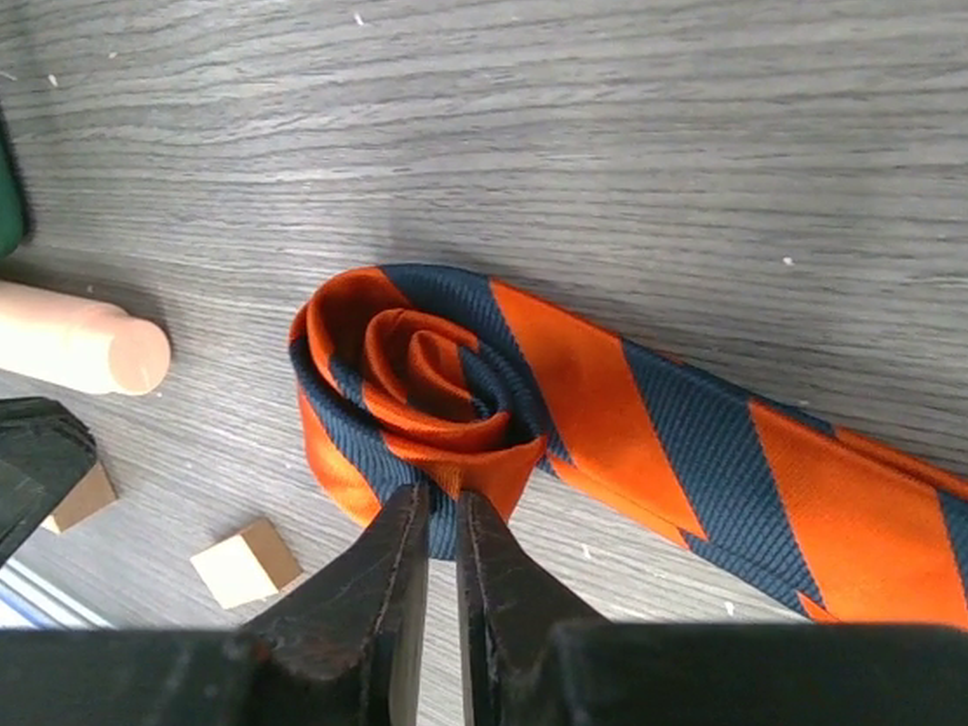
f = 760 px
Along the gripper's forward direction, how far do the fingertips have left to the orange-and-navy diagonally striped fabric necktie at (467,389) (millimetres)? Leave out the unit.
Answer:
23
